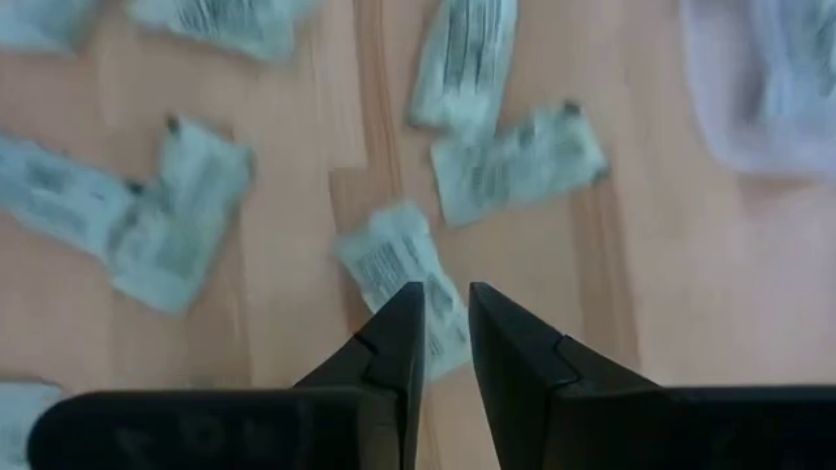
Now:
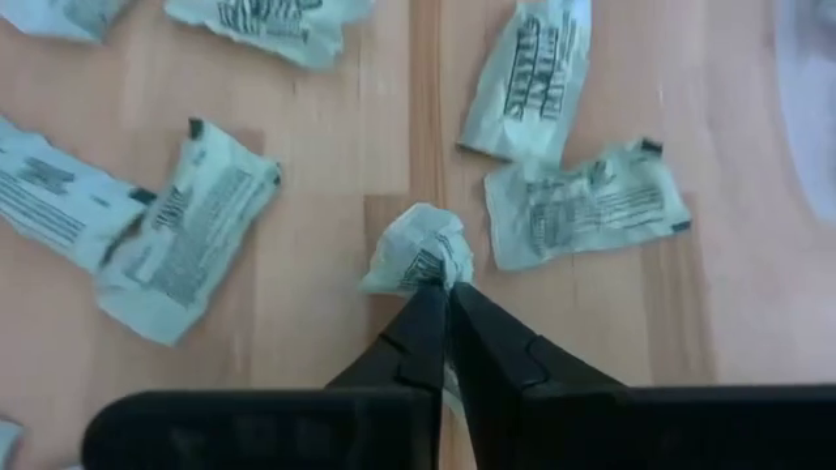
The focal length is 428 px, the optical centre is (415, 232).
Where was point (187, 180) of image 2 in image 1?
[172, 172]
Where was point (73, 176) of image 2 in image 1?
[69, 176]
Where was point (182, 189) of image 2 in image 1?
[169, 180]
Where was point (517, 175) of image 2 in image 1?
[459, 143]
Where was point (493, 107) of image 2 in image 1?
[433, 85]
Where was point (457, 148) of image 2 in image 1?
[406, 122]
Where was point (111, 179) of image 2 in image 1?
[103, 176]
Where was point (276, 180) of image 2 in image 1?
[250, 164]
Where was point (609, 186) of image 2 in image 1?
[537, 144]
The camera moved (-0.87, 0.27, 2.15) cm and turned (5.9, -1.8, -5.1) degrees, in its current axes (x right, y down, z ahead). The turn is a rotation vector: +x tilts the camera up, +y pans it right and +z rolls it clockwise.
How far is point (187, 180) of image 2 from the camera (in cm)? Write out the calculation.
Same point in image 1: (172, 172)
Lens distortion: small
With the camera's turn undone = (172, 172) rotated by (-5.9, 1.8, 5.1) degrees = (196, 197)
Parallax in y = 197 - 180 = 17 px
Pixels from centre = 197 - 232 = -35 px
Depth = (focal length * move down - pixels from centre * move ahead) / parallax = (428 * 0.27 - (-35) * 2.15) / 17 = (115.56 - (-75.25)) / 17 = 190.81 / 17 = 11.2 cm
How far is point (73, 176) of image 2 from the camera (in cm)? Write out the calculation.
Same point in image 1: (69, 176)
Lens distortion: small
With the camera's turn undone = (69, 176) rotated by (-5.9, 1.8, 5.1) degrees = (99, 192)
Parallax in x = 99 - 73 = 26 px
Pixels from centre = 99 - 415 = -316 px
Depth = (focal length * move right - pixels from centre * move ahead) / parallax = (428 * (-0.87) - (-316) * 2.15) / 26 = (-372.36 - (-679.4)) / 26 = 307.04 / 26 = 11.8 cm
